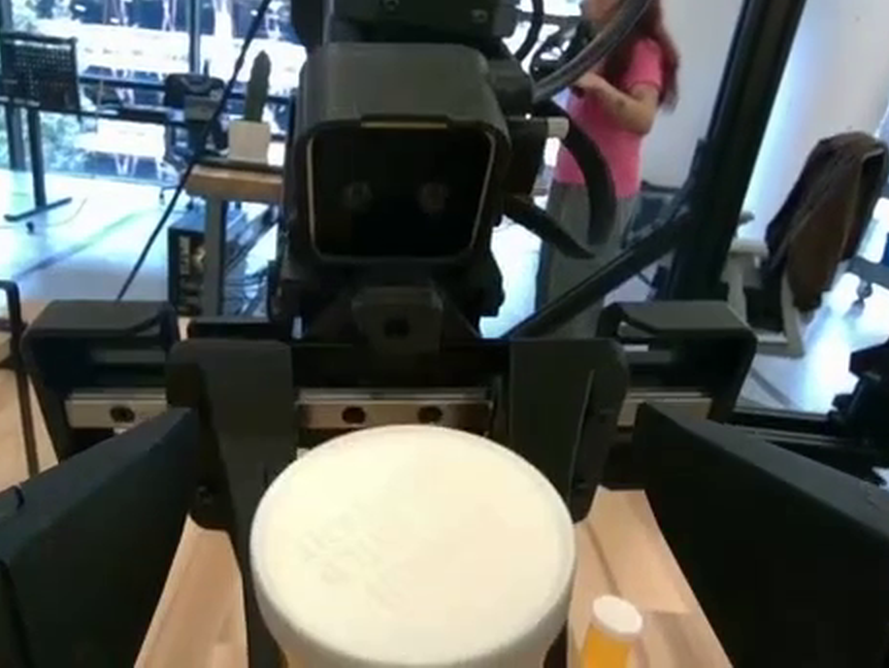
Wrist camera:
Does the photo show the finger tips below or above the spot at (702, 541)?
above
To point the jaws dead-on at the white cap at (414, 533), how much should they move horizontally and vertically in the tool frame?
left by 0.2 cm; down by 0.1 cm
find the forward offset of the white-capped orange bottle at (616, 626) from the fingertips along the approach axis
16.6 cm
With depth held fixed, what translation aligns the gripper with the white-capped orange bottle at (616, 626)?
right by 12.9 cm; down by 21.3 cm
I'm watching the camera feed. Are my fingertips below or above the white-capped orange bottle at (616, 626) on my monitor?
above
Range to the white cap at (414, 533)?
8.7 cm
